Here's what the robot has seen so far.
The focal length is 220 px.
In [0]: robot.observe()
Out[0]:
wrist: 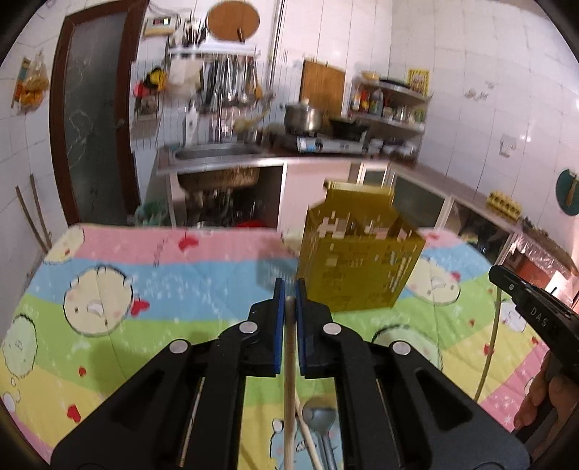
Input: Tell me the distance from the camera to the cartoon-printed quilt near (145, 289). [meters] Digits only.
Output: 0.278
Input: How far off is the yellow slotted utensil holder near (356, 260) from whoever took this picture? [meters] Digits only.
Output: 0.253
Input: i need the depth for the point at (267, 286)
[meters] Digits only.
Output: 0.325
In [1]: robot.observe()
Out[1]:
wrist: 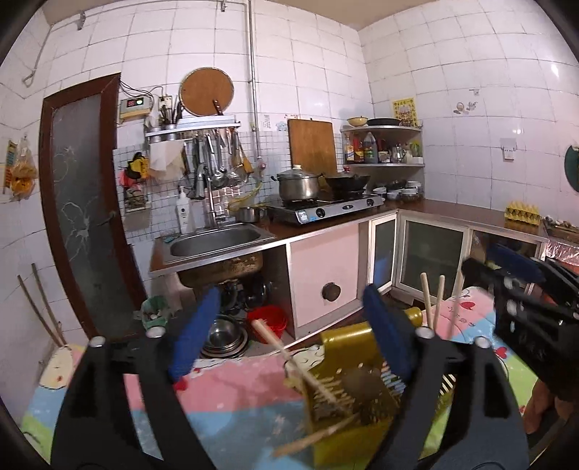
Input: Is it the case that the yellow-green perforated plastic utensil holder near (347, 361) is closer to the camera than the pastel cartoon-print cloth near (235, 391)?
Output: yes
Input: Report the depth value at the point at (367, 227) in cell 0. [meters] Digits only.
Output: 0.322
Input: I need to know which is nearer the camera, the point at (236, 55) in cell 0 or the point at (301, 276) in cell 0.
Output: point at (301, 276) in cell 0
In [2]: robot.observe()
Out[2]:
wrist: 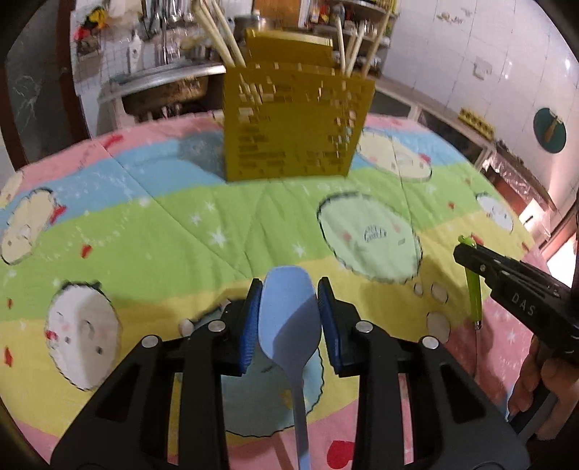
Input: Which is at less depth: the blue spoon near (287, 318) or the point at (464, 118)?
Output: blue spoon near (287, 318)
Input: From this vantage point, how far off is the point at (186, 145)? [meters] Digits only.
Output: 0.264
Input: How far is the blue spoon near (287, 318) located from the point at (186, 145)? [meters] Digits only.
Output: 0.267
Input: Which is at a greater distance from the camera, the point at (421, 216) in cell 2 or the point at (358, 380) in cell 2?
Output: point at (421, 216) in cell 2
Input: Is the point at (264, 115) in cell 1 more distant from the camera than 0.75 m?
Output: yes
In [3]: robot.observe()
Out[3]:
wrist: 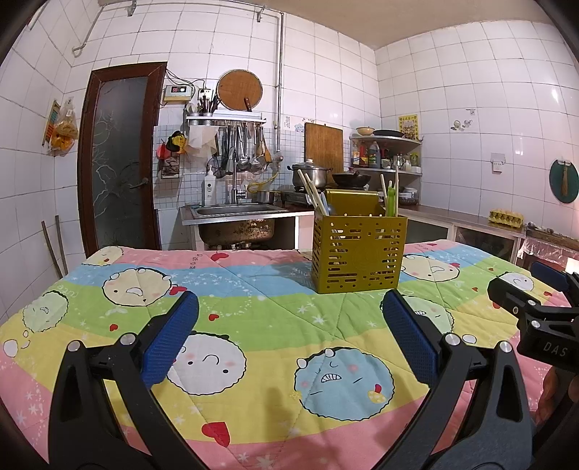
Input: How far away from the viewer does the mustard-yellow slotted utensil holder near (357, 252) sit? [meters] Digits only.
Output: 0.345
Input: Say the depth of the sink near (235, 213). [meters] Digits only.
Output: 1.132
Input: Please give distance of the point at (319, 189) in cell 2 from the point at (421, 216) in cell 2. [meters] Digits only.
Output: 0.132
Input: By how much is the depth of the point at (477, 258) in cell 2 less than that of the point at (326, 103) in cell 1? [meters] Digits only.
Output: 1.550
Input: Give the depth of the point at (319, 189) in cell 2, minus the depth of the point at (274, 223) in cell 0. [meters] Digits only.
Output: -1.056
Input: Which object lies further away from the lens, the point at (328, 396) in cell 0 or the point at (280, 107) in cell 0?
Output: point at (280, 107) in cell 0
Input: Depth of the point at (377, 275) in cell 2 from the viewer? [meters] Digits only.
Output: 0.182
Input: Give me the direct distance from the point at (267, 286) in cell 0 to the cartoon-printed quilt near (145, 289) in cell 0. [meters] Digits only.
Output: 0.190
